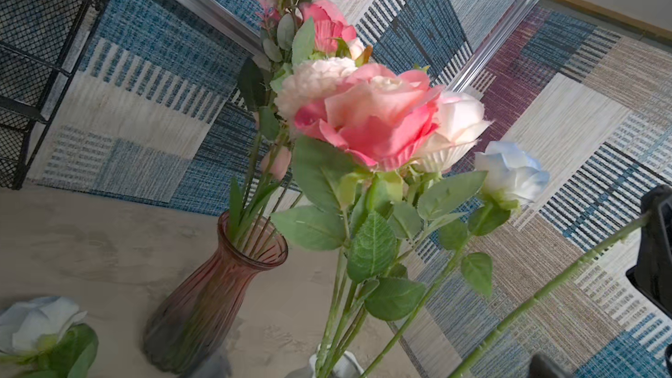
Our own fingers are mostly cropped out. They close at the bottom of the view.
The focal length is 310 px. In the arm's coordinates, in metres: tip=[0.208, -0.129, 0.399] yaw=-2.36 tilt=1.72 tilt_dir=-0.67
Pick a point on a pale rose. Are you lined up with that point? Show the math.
Pale rose: at (460, 120)
Spot straight below the gripper: below the picture
Offset right in the picture ≈ 0.004 m
Offset up in the picture ≈ 0.125 m
Picture right, in the arm's axes = (cos(yaw), sin(yaw)) = (cos(-2.36), sin(-2.36)) = (-0.710, -0.704)
Picture up, in the arm's axes = (-sin(yaw), cos(yaw)) = (0.704, -0.710)
Move = offset right × picture right + offset up × picture up = 0.004 × (-0.710, -0.704) + 0.125 × (0.704, -0.710) = (0.085, -0.092) m
Target = tip + move = (0.208, -0.129) + (0.085, -0.092) = (0.293, -0.221) m
Length of the move = √(0.085² + (-0.092)²) = 0.125 m
Lined up (within 0.02 m)? 0.125 ≥ 0.02, so no
